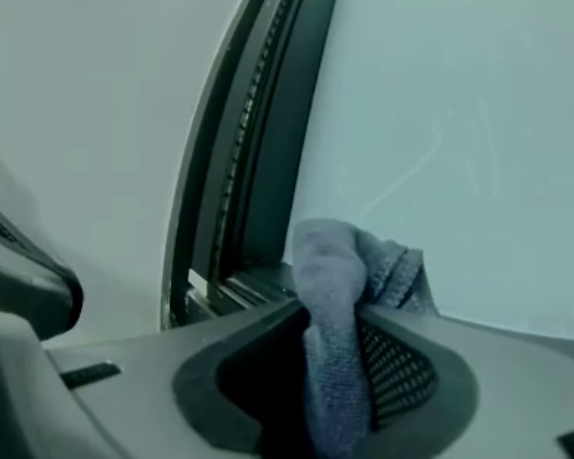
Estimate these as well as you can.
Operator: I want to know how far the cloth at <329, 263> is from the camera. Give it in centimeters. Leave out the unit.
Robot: 10.4
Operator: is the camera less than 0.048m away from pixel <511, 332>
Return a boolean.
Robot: False
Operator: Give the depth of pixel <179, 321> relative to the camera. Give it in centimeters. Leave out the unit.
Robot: 22.7
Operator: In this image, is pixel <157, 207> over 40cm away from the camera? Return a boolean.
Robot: False
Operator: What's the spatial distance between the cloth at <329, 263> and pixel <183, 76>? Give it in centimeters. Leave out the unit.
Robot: 25.4
